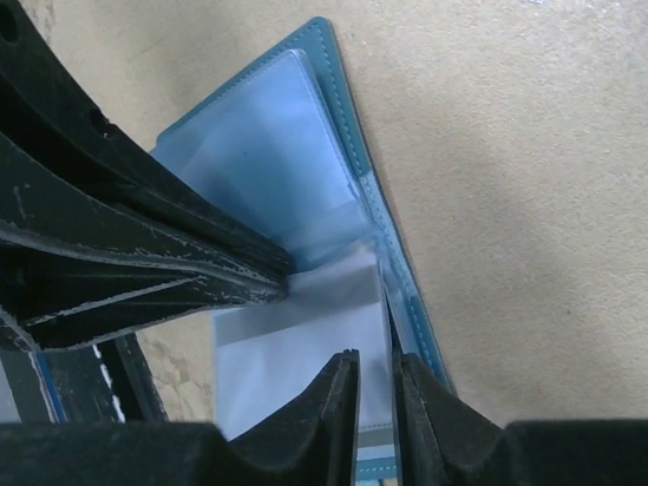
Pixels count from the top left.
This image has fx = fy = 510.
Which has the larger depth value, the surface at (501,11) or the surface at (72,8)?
The surface at (72,8)
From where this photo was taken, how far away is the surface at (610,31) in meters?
0.123 m
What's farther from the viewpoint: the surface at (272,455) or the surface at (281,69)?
The surface at (281,69)
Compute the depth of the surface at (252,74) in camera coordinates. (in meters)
0.180 m
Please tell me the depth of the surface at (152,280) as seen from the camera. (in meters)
0.163 m
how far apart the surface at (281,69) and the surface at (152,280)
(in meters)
0.079 m
